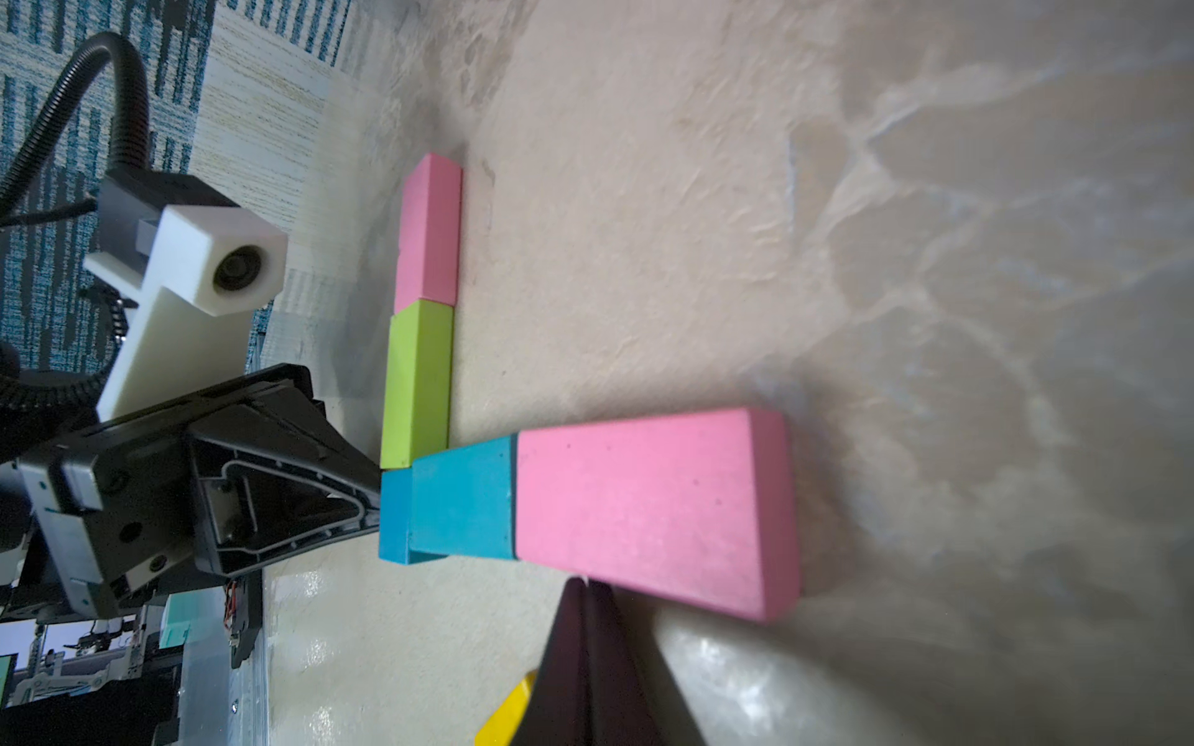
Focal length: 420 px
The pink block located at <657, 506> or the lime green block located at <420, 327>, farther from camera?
lime green block
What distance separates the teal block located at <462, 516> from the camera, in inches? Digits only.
4.7
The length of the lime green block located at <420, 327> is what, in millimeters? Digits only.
57
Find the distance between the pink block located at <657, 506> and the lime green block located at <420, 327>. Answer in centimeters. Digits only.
12.3
